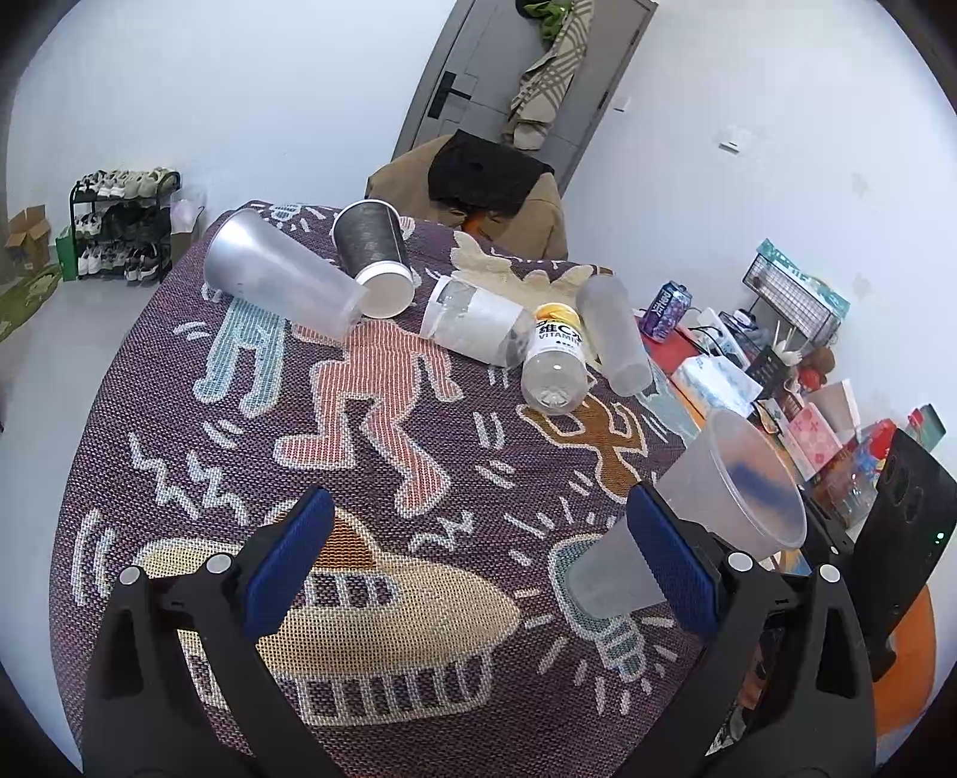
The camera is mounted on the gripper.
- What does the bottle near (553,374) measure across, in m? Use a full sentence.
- Measured across, the bottle near (553,374) comes to 0.056 metres.
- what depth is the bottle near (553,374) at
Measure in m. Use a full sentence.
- Looking through the camera, the bottle near (553,374) is about 0.323 metres away.
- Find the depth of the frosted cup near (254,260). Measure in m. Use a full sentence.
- The depth of the frosted cup near (254,260) is 0.263 metres.
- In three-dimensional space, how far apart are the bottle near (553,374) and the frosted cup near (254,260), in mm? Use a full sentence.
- The frosted cup near (254,260) lies at a distance from the bottle near (553,374) of about 285 millimetres.
